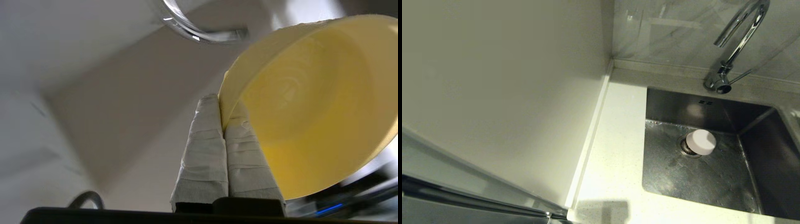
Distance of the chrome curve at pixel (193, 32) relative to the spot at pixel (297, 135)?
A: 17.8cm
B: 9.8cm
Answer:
A
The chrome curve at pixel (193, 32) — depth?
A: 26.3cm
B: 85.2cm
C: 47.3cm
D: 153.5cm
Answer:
A
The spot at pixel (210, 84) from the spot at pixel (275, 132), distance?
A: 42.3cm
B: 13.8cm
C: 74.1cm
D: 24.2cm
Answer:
A
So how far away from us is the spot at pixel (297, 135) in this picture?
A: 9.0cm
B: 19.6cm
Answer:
B
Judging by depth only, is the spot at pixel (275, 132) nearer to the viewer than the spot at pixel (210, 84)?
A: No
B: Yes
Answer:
B
